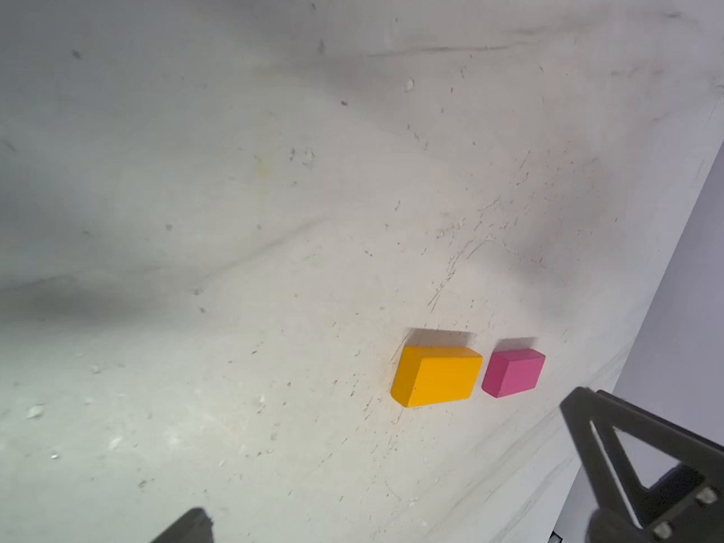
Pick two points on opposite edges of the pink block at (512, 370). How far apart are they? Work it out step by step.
Real size ≈ 3.3 cm
Edges: (511, 350), (515, 393)
Apparent size = √((515 − 511)² + (393 − 350)²) = 43 px
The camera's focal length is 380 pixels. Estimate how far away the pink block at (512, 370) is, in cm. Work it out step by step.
Distance from the camera = focal length × real size ÷ apparent size = 380 × 3.3 ÷ 43 = 29.2 cm
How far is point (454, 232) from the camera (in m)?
0.206
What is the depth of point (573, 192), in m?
0.280
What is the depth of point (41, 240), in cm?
9.8
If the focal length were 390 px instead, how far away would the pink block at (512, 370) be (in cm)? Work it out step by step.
Distance from the camera = focal length × real size ÷ apparent size = 390 × 3.3 ÷ 43 = 29.9 cm
